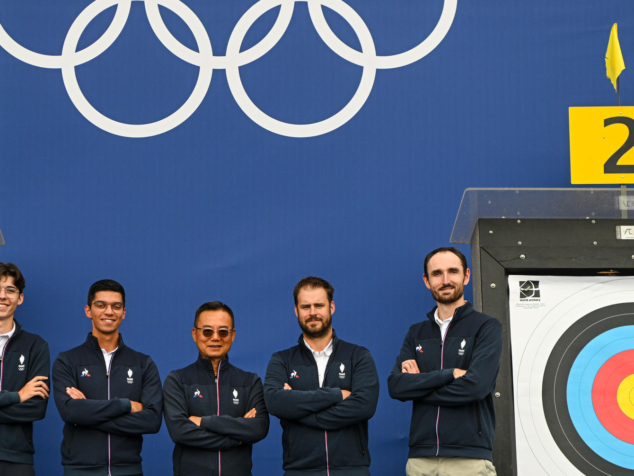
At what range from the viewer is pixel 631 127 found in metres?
4.50

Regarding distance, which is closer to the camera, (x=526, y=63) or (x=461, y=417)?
(x=461, y=417)

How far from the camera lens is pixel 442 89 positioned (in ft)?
17.2

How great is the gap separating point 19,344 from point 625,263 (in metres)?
2.52

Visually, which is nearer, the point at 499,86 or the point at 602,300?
the point at 602,300

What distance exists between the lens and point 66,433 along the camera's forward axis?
3.76 metres

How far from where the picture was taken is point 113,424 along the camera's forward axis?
3695mm

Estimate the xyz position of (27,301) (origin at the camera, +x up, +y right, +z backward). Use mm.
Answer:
(-306, -1402, -4816)

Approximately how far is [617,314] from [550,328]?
1.01 ft

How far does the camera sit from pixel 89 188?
4.98 metres

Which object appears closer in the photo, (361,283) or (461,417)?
(461,417)

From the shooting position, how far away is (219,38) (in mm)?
5208

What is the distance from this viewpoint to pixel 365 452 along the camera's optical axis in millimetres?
3849

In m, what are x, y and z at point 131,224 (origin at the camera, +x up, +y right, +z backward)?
(0.07, -0.92, -4.97)

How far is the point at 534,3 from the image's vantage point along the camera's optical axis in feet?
17.6

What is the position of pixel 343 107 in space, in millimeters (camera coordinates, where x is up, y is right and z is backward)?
(654, 132, -5182)

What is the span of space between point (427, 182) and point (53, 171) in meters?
1.86

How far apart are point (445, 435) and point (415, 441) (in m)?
0.14

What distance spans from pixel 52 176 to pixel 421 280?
189 cm

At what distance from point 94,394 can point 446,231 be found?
2.05 m

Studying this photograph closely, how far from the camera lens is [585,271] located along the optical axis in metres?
4.35
